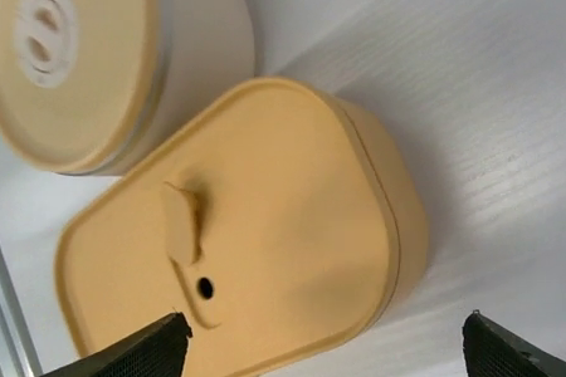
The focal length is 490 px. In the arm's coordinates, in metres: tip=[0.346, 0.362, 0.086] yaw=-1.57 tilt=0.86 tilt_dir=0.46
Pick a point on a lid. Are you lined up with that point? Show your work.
Lid: pixel (252, 226)
Spot straight below the gripper: (357, 305)
Offset right in the image ≈ -0.044 m
Offset up in the image ≈ 0.026 m
Image right, in the arm's axes = (cos(yaw), sin(yaw)) = (cos(-1.57), sin(-1.57)) = (0.001, -1.000)
Image up, in the arm's axes = (-sin(yaw), cos(yaw)) = (1.000, 0.001)
Move = offset right × image right + offset up × image up = -0.044 × (0.001, -1.000) + 0.026 × (1.000, 0.001) = (0.026, 0.044) m
Goal = tip + move = (0.346, 0.362) + (0.026, 0.044) = (0.372, 0.406) m
Length of the move = √(0.026² + 0.044²) = 0.051 m
Lined up (within 0.02 m)? 0.051 ≥ 0.02, so no
